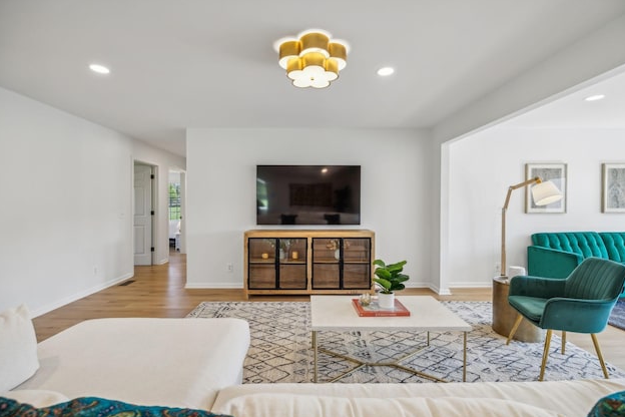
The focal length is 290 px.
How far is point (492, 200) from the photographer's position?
4286 mm

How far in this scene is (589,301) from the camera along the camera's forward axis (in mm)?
2016

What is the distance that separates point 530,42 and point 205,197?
3.95 meters

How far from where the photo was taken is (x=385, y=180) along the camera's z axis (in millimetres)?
4383

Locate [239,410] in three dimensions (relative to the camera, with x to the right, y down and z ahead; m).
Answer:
(-0.18, 0.50, 0.72)

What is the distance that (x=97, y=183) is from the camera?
4136 millimetres

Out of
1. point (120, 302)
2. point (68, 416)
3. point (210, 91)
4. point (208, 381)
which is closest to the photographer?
point (68, 416)

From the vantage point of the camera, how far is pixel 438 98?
3.12 metres

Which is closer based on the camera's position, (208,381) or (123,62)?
(208,381)

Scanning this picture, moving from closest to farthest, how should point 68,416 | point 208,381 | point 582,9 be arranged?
point 68,416
point 208,381
point 582,9

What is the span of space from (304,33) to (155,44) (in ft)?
3.47

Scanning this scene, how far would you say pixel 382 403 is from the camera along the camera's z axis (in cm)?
78

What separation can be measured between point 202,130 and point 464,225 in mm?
4096

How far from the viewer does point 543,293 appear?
248 cm

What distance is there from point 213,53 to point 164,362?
6.69 feet

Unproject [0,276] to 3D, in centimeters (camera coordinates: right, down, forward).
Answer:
(-306, 66, 282)

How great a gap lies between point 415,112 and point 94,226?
459 centimetres

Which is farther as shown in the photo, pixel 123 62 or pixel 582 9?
pixel 123 62

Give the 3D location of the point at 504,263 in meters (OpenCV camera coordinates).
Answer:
(2.05, 0.59, 3.13)

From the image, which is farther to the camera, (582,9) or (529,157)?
(529,157)

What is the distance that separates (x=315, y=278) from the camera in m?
3.94

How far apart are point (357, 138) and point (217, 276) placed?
9.55 ft

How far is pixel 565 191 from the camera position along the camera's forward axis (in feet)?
14.1
